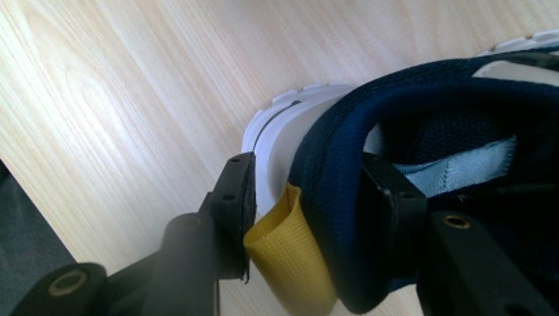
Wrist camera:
**Question:** If you stretched a string from the spot at pixel (430, 245) straight to the spot at pixel (323, 23), how long would it be? Reply in plain English.
**Answer:** The distance separating the spot at pixel (430, 245) and the spot at pixel (323, 23) is roughly 13.0 centimetres.

**Question:** please estimate depth for the spot at pixel (430, 245)
Reply in plain English.
**Answer:** The z-distance from the camera to the spot at pixel (430, 245) is 6.7 centimetres.

**Question:** i need the depth for the spot at pixel (520, 16)
Reply in plain English.
**Answer:** The depth of the spot at pixel (520, 16) is 14.9 centimetres.

**Question:** Between the spot at pixel (50, 191) and the spot at pixel (86, 113), how far is it? Reply in plain English.
**Answer:** The segment joining the spot at pixel (86, 113) and the spot at pixel (50, 191) has a length of 5.6 centimetres.

**Question:** what is distance of the spot at pixel (323, 23) to the camera
Reply in plain English.
**Answer:** The distance between the camera and the spot at pixel (323, 23) comes out to 15.6 centimetres.

**Question:** how far is it the spot at pixel (77, 103) to the spot at pixel (520, 16)
Reply in plain English.
**Answer:** The distance separating the spot at pixel (77, 103) and the spot at pixel (520, 16) is roughly 25.2 centimetres.

**Question:** Quick one: depth of the spot at pixel (181, 128)? Reply in plain English.
**Answer:** The spot at pixel (181, 128) has a depth from the camera of 16.9 centimetres.

